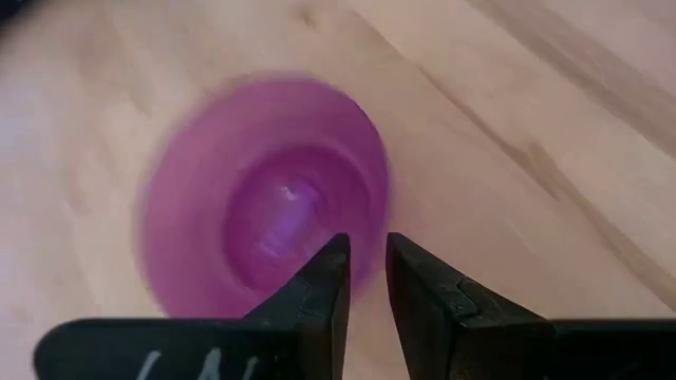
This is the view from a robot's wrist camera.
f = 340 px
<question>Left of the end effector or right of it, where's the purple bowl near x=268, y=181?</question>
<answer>left</answer>
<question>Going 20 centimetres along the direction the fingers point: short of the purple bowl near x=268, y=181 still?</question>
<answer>No.</answer>
